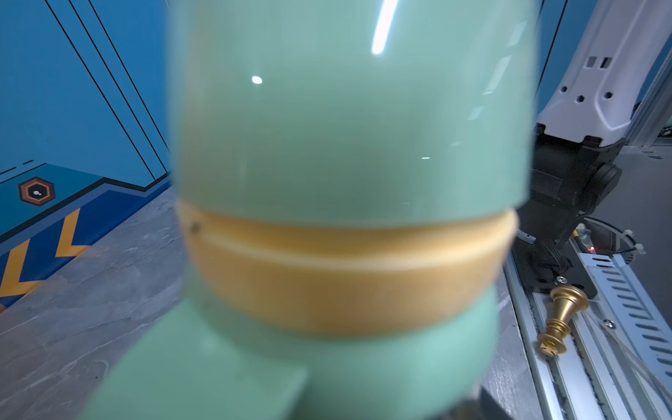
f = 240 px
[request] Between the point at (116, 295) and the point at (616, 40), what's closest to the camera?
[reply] The point at (616, 40).
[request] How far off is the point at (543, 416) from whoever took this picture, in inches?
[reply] 8.5 in.
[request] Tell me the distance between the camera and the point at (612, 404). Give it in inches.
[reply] 8.6 in.
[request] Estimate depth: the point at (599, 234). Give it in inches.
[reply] 14.1 in.
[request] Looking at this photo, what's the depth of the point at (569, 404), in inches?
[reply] 8.8 in.
